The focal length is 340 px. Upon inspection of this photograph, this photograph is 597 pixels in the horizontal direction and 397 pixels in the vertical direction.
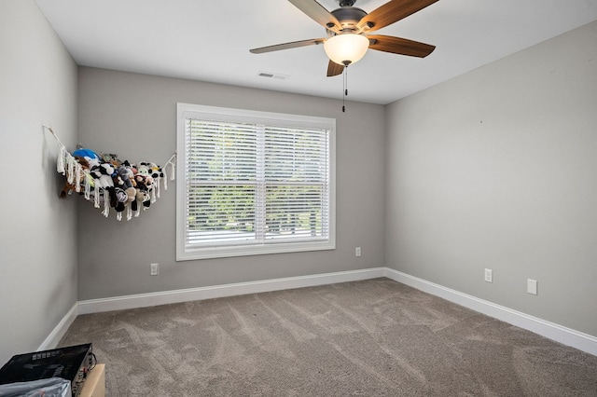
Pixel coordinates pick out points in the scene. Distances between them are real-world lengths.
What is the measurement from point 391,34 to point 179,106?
2.34m

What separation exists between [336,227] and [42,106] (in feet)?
11.2

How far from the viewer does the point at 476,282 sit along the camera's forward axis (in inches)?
141

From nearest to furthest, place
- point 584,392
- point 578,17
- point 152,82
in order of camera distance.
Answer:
point 584,392
point 578,17
point 152,82

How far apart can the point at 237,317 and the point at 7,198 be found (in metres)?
2.11

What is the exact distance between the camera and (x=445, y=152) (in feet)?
13.1

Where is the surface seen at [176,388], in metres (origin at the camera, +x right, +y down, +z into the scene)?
(-0.77, 1.20, 2.16)

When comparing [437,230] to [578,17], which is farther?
[437,230]

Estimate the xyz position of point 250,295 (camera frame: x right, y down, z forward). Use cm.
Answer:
(-57, 116, 405)

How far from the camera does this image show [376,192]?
4945 millimetres

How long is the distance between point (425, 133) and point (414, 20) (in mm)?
1937

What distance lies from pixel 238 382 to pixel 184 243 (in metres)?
1.98

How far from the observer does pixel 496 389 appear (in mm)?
2146

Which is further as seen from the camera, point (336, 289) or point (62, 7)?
point (336, 289)

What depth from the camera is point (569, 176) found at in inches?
109

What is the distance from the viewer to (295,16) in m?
2.50

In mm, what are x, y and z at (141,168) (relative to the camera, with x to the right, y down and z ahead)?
(-1579, -305, 3428)

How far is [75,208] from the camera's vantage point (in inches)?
133

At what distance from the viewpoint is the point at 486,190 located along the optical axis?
3.48 meters

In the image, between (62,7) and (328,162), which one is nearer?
(62,7)

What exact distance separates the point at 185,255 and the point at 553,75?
12.9 ft

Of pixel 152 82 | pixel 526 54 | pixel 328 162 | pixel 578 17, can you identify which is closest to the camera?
pixel 578 17

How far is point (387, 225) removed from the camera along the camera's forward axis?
495 cm
